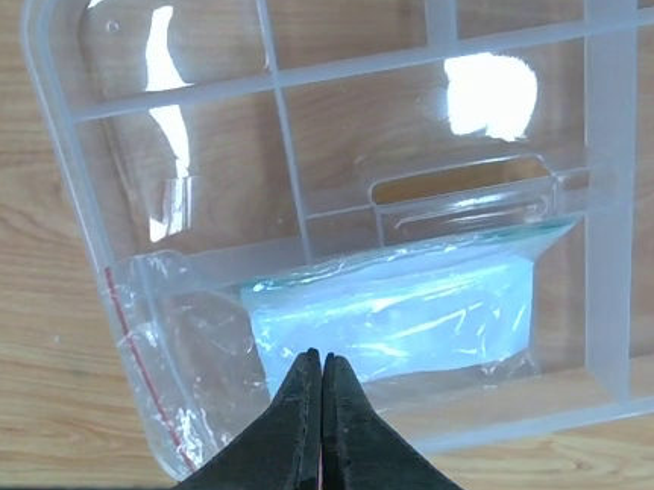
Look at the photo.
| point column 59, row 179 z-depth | 7.6 in |
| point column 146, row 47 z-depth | 7.2 in |
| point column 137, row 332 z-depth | 8.1 in |
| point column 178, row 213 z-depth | 7.8 in |
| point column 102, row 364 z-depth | 8.4 in |
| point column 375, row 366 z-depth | 8.1 in |
